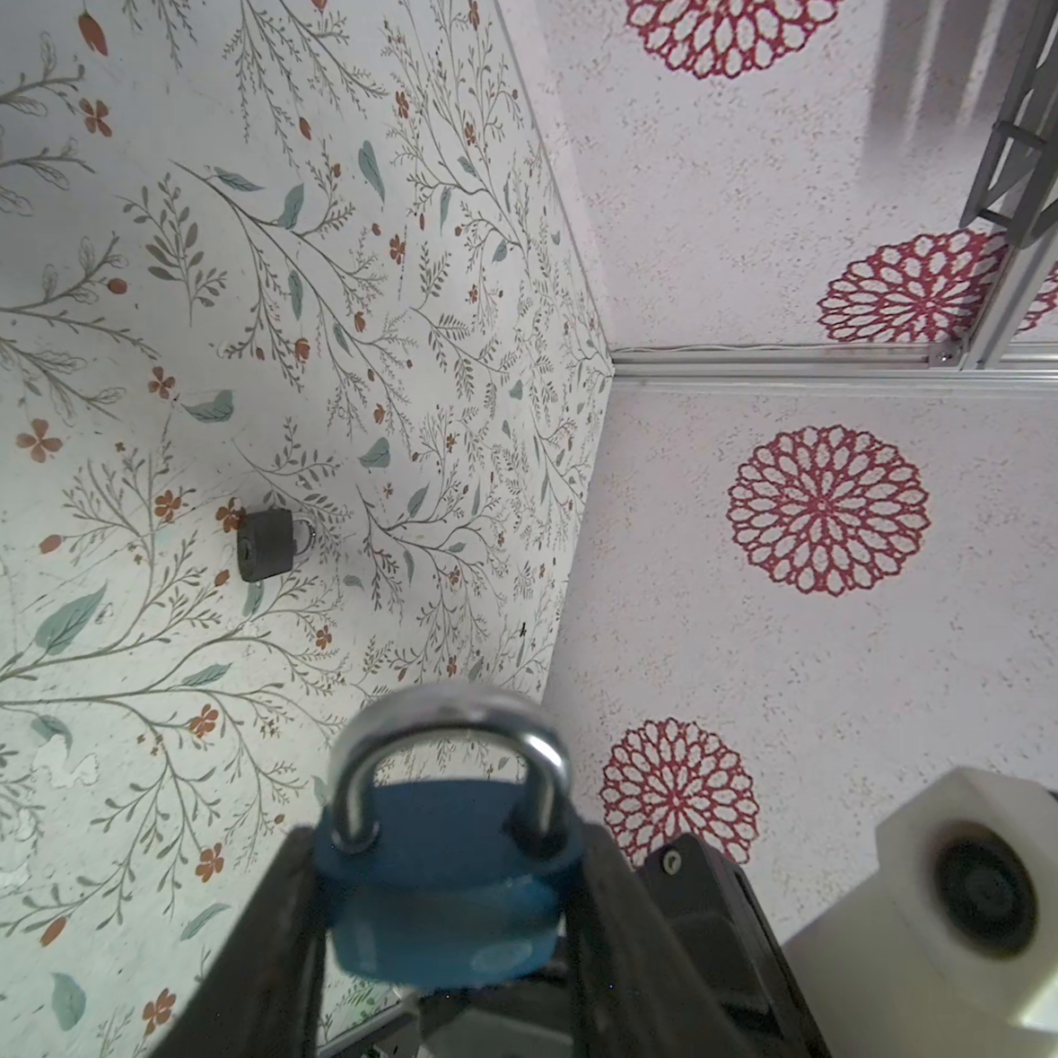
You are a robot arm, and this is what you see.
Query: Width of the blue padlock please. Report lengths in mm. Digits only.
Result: 35
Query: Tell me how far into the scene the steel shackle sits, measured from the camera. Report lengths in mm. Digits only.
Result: 73
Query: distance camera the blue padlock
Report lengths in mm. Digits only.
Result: 80
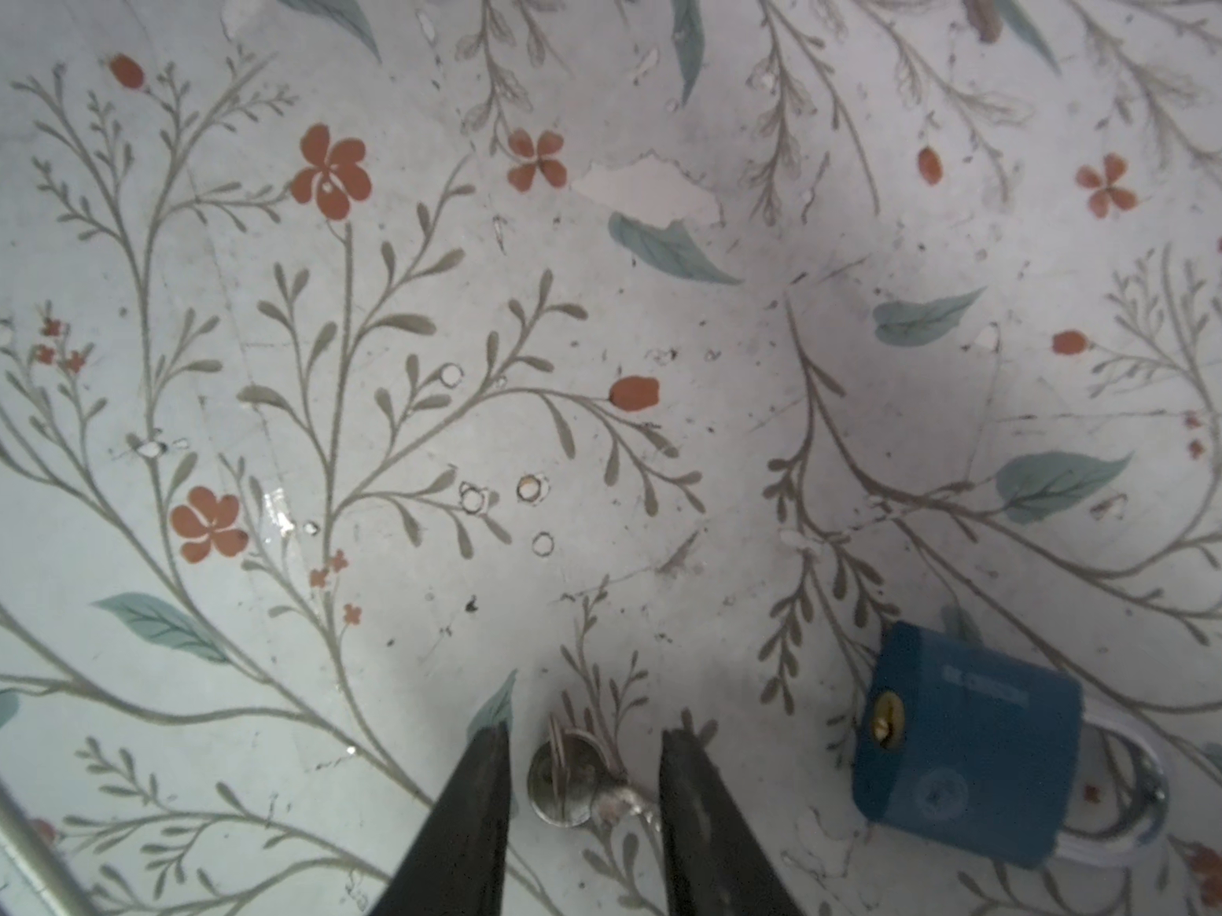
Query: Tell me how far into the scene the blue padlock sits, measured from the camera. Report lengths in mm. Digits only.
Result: 102
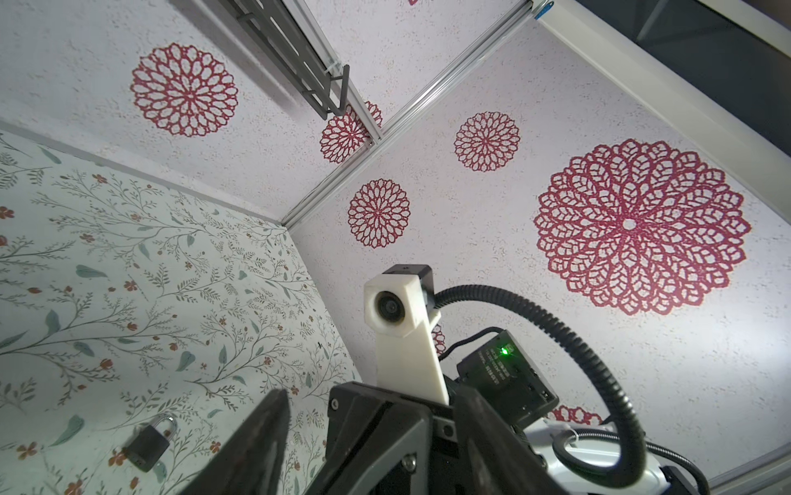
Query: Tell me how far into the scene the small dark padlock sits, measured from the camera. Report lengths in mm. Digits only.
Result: 299
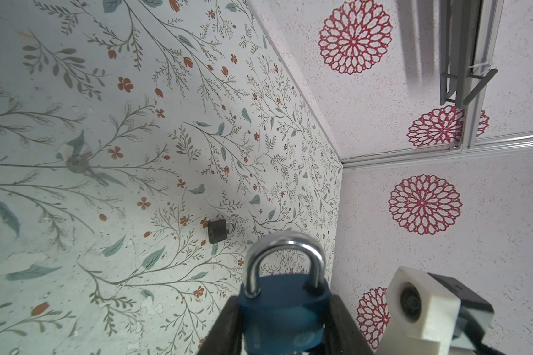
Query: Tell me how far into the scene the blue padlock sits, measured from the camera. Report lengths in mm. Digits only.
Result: 82
